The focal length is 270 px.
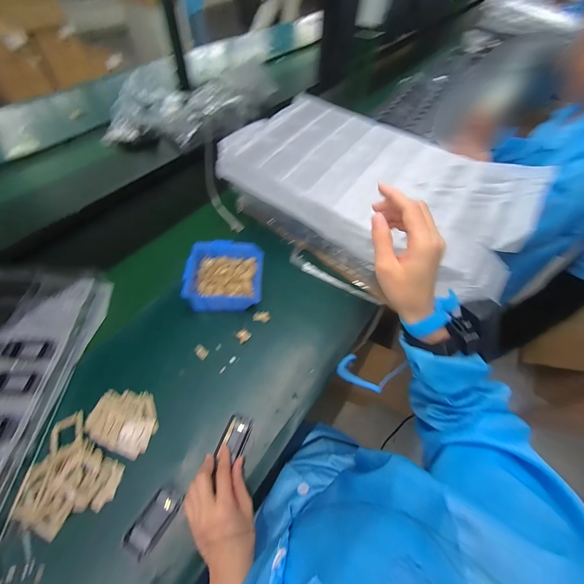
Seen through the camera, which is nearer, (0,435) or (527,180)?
(0,435)

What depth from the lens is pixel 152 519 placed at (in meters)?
0.355

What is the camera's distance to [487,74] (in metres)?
1.856

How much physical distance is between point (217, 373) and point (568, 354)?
1341mm

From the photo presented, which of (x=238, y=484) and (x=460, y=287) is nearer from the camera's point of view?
(x=238, y=484)

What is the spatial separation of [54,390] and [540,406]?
5.187ft

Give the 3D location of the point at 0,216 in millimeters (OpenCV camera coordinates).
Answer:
(-786, -202, 724)

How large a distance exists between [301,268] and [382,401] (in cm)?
77.3

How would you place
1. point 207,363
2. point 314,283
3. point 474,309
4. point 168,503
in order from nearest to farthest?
point 474,309, point 168,503, point 207,363, point 314,283

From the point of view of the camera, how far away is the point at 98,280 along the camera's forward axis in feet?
1.753

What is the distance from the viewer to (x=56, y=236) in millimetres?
613

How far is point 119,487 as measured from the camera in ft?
1.228

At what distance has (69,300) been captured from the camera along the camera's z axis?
0.510 metres

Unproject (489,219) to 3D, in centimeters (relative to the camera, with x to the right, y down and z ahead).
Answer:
(34.7, -12.7, 47.3)

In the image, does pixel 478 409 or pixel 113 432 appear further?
pixel 113 432

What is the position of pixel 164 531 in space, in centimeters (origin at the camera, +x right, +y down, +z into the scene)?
(-16.7, 31.3, 35.1)

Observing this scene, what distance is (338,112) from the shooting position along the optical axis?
623 mm

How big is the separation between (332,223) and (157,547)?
530 millimetres

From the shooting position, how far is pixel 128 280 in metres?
0.560

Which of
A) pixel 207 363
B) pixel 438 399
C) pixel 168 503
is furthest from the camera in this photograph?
pixel 207 363

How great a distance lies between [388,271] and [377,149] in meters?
0.406

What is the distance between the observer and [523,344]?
3.987 feet

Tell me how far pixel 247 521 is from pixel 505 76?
2.709 metres
